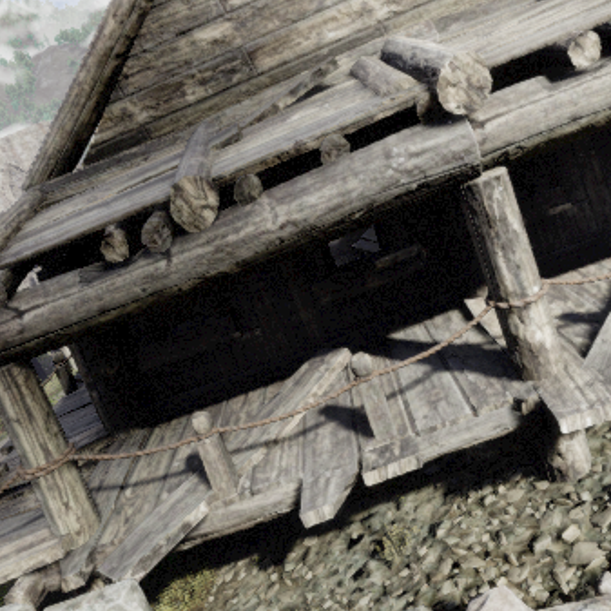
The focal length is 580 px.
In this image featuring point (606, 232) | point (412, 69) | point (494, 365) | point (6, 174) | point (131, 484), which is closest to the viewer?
point (412, 69)

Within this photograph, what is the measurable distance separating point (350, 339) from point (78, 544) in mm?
3692

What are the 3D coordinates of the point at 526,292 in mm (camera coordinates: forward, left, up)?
(4704, -1815, 91)

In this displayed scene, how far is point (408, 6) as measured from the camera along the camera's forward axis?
6.66 m

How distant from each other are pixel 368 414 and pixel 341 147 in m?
2.24

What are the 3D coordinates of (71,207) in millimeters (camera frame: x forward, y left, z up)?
(5986, 2339, 962)

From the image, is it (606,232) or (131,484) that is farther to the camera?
(606,232)

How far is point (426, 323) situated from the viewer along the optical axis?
693 centimetres

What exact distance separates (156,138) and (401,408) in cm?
418

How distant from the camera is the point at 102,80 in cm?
687

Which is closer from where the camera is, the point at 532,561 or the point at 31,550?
the point at 532,561

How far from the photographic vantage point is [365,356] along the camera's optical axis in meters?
4.96

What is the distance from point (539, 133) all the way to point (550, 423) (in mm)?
2421

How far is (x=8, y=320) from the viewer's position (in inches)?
198

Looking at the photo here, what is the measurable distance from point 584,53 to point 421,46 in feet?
4.35

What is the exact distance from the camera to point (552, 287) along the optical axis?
670 centimetres

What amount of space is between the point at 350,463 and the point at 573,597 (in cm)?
193

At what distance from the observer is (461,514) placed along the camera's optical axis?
5453 millimetres

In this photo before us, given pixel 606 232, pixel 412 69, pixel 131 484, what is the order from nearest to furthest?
1. pixel 412 69
2. pixel 131 484
3. pixel 606 232

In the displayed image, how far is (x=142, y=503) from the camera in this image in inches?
224

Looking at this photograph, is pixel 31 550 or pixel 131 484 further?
pixel 131 484

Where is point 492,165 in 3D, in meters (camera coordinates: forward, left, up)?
(4.79, -1.54, 1.13)

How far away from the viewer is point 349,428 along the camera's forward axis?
17.7 ft
